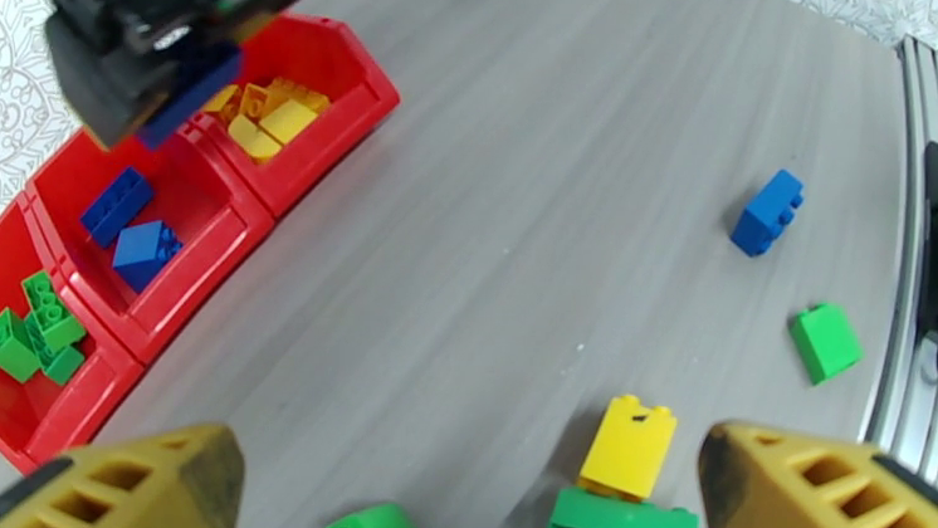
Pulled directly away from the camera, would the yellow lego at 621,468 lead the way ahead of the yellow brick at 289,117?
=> No.
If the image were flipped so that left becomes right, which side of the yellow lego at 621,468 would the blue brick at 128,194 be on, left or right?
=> Right.
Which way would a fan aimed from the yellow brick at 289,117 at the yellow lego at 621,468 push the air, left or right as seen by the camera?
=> Right.
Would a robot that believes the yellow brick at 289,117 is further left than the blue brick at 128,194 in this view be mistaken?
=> Yes.
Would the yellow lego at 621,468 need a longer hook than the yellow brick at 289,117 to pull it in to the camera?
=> No.
